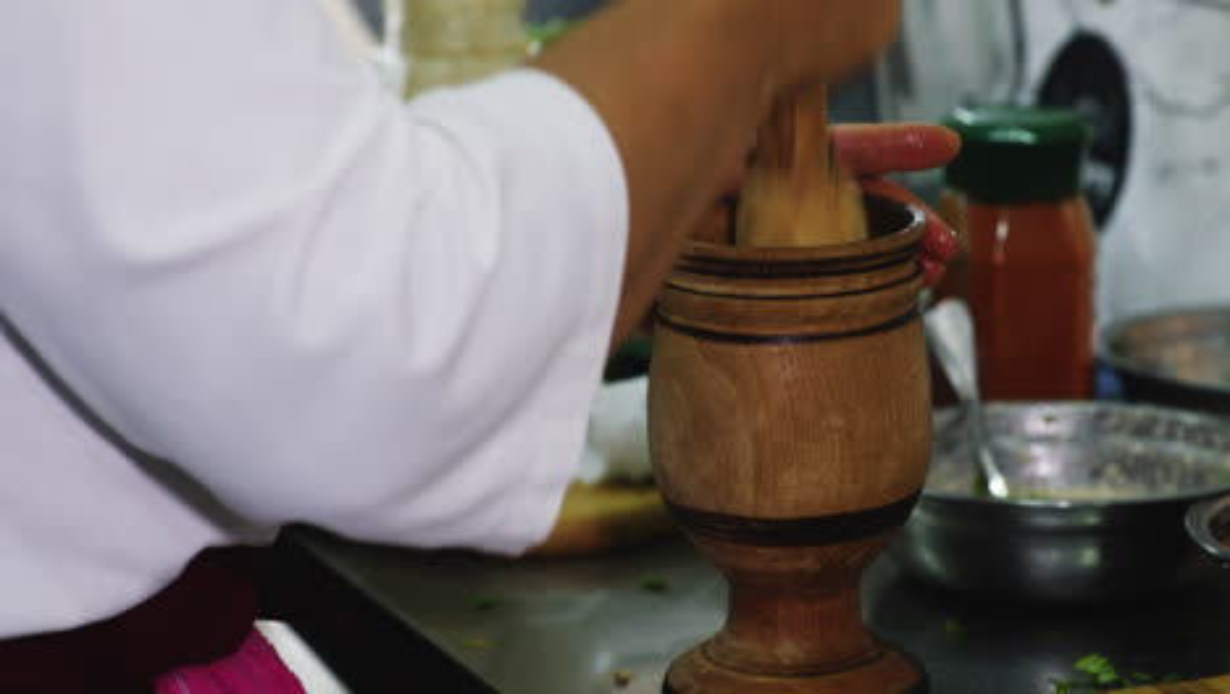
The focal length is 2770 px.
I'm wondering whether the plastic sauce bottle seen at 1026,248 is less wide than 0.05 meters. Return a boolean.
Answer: False
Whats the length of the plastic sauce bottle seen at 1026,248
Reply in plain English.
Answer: Approximately 0.16 meters.
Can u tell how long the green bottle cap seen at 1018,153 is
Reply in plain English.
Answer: Somewhere around 0.08 meters.
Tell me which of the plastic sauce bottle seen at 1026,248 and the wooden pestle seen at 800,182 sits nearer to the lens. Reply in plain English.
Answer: Looks like the wooden pestle.
